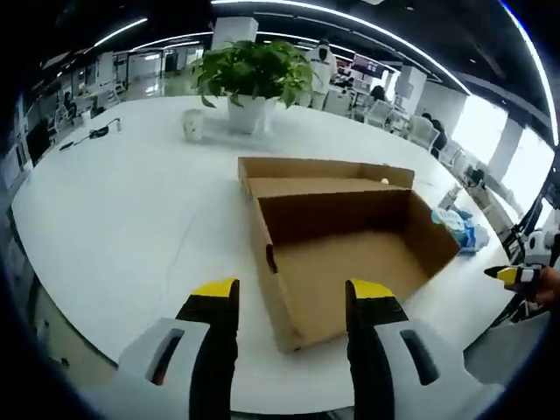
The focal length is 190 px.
**If you stretched a string from point (x=241, y=190) straight to point (x=252, y=175), how long would it be? No need to be exact.**
0.03 m

**Of the two, point (x=409, y=103) and point (x=259, y=114), which is closest to the camera?**
Point (x=259, y=114)

**Need to know if point (x=251, y=330) is further from the camera than point (x=166, y=178).**
No

**Which one is more in the foreground, point (x=241, y=190) or point (x=270, y=352)?**
Point (x=270, y=352)

**So how far away from us is point (x=252, y=175) in this picture? No need to be exact.**
0.34 m

**Determine the distance from point (x=409, y=103) to point (x=259, y=114). No need to be exact.**
6.76 m

